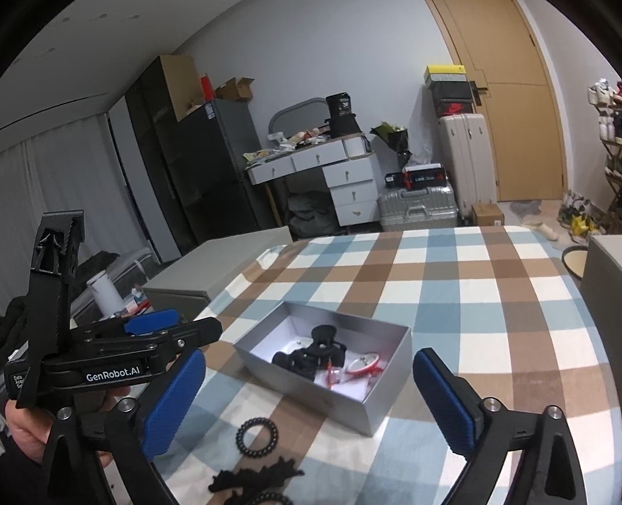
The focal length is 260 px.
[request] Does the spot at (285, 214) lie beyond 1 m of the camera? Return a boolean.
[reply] True
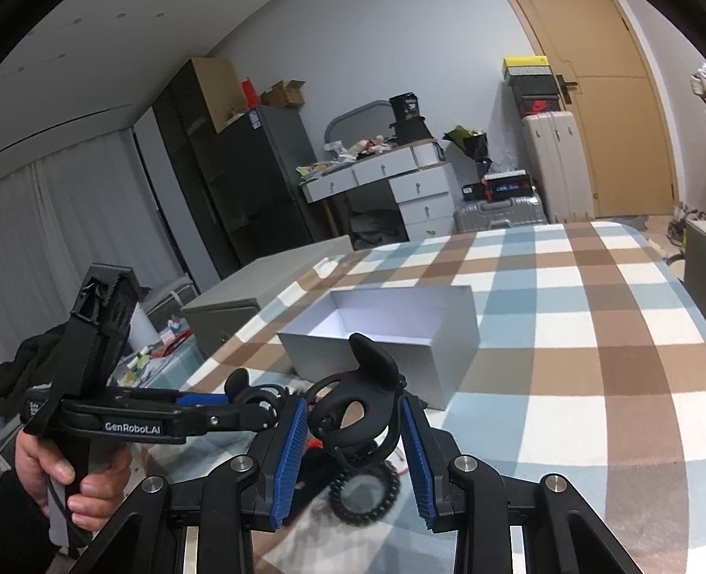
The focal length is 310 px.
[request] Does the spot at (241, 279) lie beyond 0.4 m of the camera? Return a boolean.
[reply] True
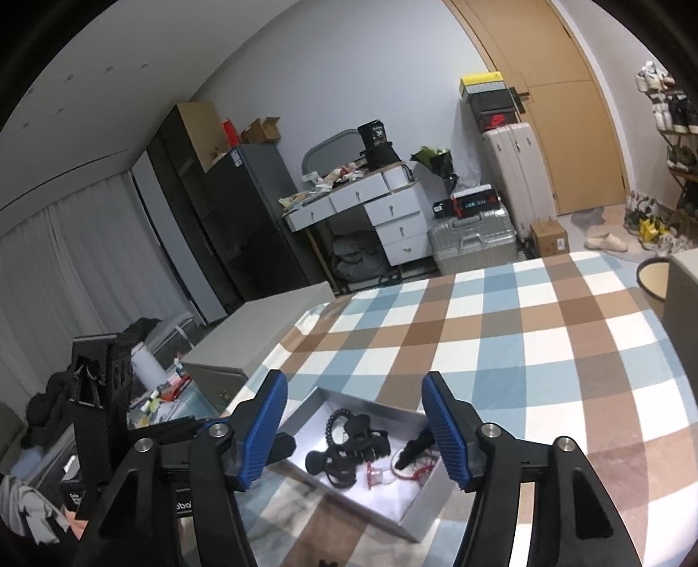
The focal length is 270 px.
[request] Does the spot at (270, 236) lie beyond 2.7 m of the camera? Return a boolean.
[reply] False
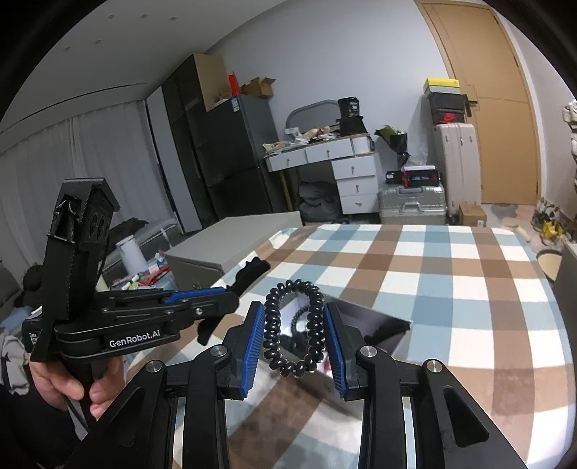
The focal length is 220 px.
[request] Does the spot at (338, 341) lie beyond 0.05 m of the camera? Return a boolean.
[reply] True
